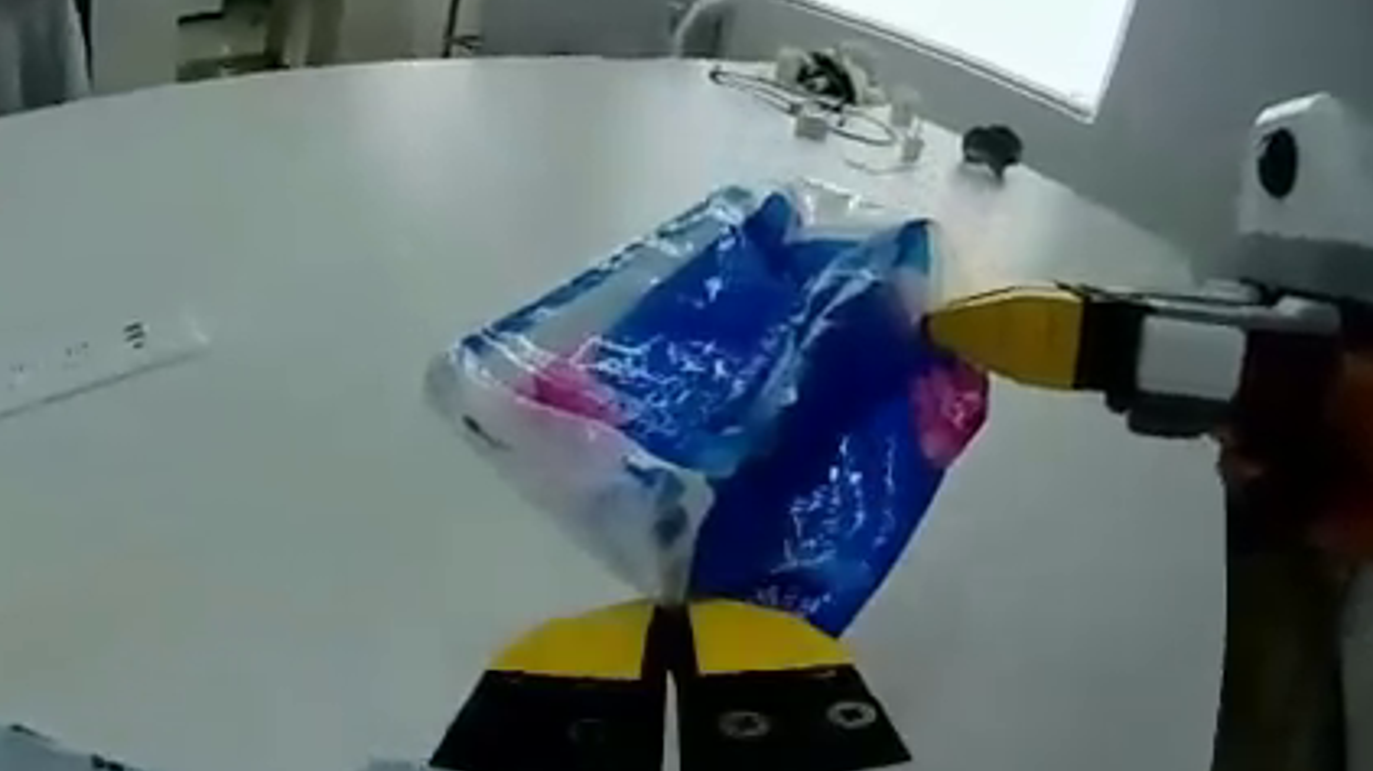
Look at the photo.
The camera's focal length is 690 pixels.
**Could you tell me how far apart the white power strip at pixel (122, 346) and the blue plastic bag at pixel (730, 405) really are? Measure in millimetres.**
I'd say 374 mm.

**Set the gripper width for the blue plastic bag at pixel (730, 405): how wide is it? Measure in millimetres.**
About 101 mm, judging by the image.

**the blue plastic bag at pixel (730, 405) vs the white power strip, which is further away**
The white power strip is the more distant one.

